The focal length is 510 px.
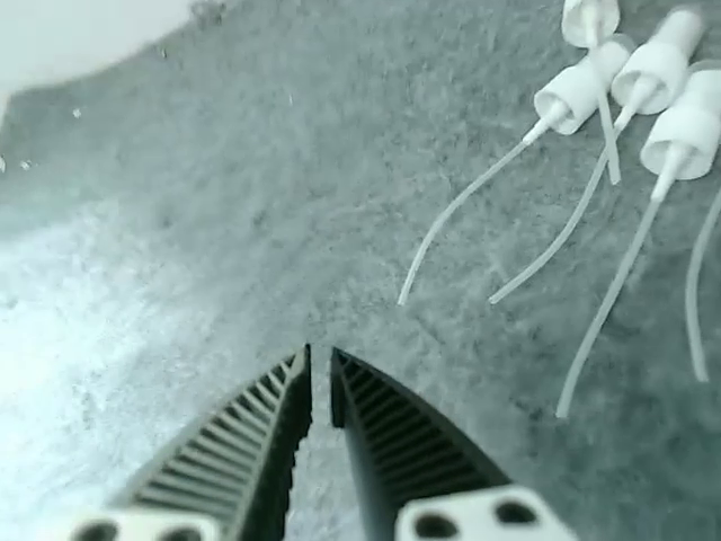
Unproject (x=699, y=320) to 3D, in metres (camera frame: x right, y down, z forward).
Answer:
(0.113, 0.015, 0.169)

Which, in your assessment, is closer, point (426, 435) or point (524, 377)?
point (426, 435)

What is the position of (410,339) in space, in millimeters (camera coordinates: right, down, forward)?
(21, 27, 213)

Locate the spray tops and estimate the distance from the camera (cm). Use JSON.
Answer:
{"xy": [631, 90], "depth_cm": 20.1}

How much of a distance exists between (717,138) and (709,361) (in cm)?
7.8

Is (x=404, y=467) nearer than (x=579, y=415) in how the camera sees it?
Yes

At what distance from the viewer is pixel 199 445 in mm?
92

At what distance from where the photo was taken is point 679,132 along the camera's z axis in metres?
0.180

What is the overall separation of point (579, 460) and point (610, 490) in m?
0.012

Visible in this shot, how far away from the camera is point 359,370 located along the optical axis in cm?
12.0

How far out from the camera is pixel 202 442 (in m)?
0.092

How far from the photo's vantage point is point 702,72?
7.48 inches

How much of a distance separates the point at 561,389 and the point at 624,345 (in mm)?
26

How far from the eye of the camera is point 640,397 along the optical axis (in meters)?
0.169

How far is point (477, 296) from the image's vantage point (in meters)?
0.207

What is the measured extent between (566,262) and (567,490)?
0.268 ft

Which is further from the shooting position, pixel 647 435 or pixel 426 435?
pixel 647 435

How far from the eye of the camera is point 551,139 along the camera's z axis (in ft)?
0.713
